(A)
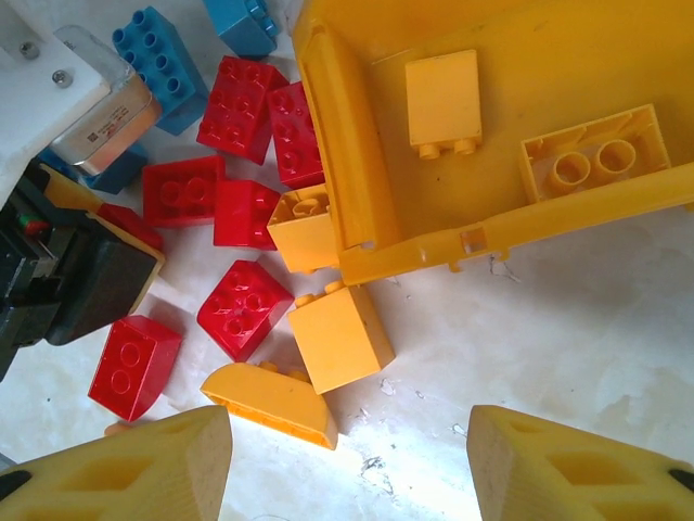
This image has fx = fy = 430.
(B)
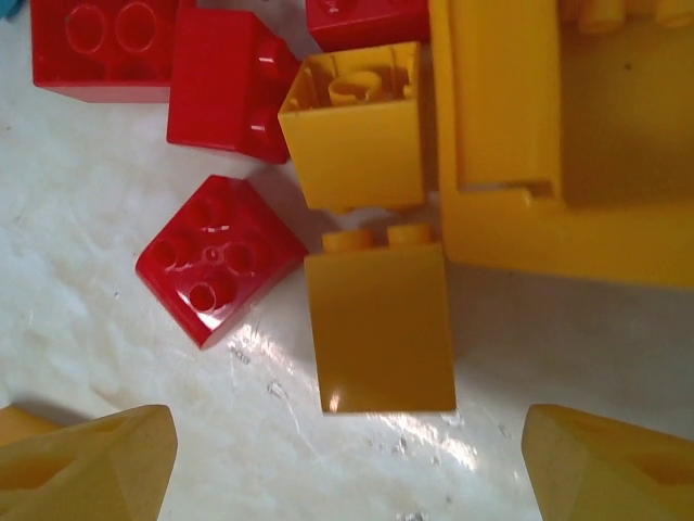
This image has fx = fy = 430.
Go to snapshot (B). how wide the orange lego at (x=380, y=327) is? Approximately 1.2 inches.
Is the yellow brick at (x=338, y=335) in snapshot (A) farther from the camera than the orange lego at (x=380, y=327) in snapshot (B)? Yes.
